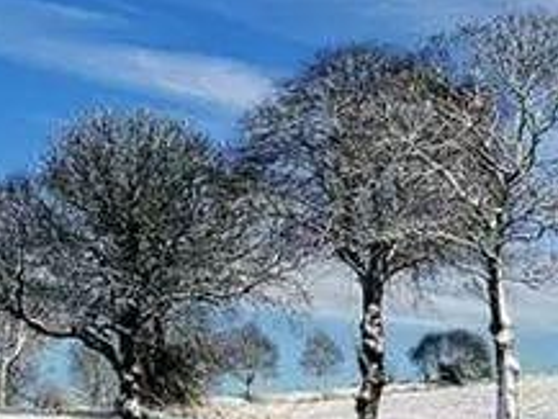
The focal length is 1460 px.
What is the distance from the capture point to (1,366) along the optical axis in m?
76.1

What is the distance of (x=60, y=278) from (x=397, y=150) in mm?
12602

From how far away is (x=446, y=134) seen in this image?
3320 cm

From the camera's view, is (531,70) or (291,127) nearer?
(531,70)

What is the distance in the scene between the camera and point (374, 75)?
4000 centimetres

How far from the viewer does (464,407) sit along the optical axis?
70.9 m

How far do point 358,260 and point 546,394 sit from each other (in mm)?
34580

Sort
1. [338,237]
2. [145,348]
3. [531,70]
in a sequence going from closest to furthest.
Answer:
[531,70] → [338,237] → [145,348]

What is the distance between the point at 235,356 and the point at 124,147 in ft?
79.1

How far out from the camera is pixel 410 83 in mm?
36963

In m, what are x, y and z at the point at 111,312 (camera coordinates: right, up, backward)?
(-4.78, -2.95, -41.61)

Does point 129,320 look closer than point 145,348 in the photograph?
Yes

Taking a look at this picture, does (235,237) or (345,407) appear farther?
(345,407)

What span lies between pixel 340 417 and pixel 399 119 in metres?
37.4

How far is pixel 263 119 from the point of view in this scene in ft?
137

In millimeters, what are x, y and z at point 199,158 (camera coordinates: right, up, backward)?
(-2325, 1499, -42575)

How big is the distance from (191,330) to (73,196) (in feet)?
28.8

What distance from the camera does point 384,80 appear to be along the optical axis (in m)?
38.8

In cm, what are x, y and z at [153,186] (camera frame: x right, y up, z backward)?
(-356, 66, -4119)

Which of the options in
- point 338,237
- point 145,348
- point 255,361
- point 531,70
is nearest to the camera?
point 531,70

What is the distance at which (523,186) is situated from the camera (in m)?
33.0

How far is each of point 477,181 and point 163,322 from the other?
16375mm

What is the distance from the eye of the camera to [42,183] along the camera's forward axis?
43.1m
